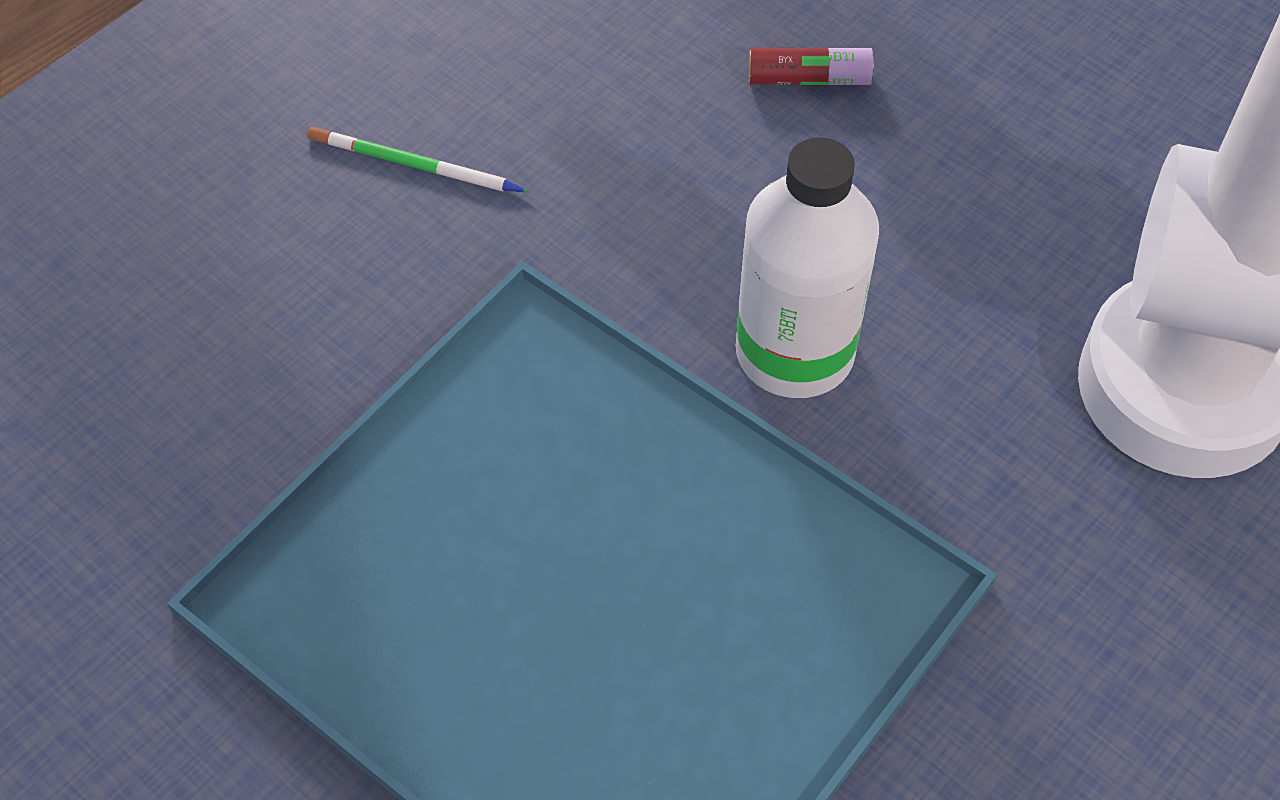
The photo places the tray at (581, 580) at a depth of 32.1 inches.
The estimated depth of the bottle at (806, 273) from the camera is 31.0 inches.
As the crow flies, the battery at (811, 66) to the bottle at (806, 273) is 9.0 inches.
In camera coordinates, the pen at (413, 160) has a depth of 37.4 inches.
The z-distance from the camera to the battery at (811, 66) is 38.3 inches.
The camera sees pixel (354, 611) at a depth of 31.8 inches.
